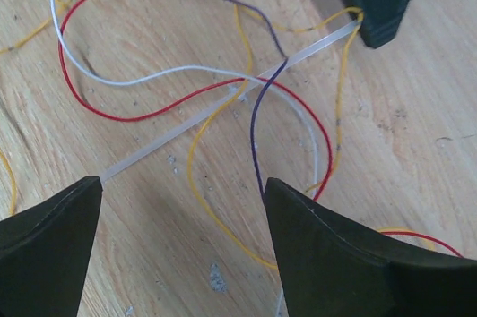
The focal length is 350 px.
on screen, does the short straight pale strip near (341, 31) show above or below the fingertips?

above

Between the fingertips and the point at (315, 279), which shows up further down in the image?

the point at (315, 279)

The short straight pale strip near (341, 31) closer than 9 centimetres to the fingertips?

no

